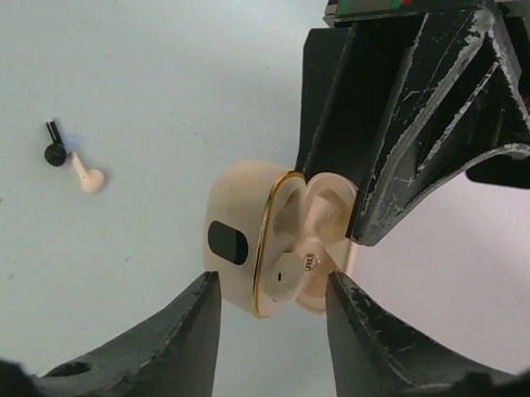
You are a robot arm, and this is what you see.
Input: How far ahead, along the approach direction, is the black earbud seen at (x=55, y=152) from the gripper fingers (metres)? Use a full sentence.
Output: The axial distance from the jaws to the black earbud seen at (x=55, y=152) is 0.159 metres.
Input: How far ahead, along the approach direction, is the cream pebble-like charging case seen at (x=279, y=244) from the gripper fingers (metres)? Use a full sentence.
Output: The axial distance from the jaws to the cream pebble-like charging case seen at (x=279, y=244) is 0.012 metres.
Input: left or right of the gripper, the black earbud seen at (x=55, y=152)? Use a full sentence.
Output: To reach the black earbud seen at (x=55, y=152), the hand has to go left.
